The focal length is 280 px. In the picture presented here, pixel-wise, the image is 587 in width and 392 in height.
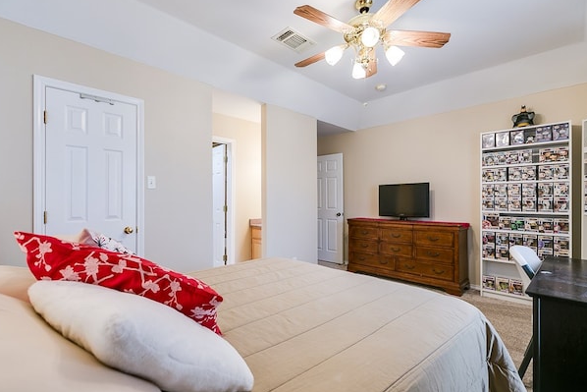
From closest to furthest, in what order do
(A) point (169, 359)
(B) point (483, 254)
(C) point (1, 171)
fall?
(A) point (169, 359) < (C) point (1, 171) < (B) point (483, 254)

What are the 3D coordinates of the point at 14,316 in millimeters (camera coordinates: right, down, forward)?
(-633, 274, 634)

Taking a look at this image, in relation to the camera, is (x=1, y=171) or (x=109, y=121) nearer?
(x=1, y=171)

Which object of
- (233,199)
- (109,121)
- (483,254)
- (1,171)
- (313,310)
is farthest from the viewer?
(233,199)

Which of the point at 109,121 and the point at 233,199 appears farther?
the point at 233,199

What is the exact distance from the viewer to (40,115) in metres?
2.12

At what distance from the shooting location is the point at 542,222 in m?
3.22

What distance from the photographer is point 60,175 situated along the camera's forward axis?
221cm

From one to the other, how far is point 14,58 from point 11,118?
1.44 ft

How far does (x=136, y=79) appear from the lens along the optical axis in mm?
2599

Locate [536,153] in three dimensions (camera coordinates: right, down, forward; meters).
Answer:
(2.83, -0.49, 3.27)

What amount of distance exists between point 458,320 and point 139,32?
10.5 feet

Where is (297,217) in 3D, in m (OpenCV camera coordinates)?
(0.06, 0.32, 4.10)

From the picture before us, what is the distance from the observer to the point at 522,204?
11.0ft

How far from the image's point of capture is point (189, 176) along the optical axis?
2.97m

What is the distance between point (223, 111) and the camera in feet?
13.4

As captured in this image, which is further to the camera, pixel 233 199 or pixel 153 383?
pixel 233 199

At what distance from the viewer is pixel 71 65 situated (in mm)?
2259

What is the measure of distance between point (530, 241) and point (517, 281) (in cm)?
52

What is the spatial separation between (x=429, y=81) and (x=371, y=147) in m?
1.35

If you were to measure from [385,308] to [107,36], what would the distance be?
296 centimetres

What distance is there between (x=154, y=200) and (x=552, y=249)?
4.29 m

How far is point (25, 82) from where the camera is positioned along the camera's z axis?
6.79 ft
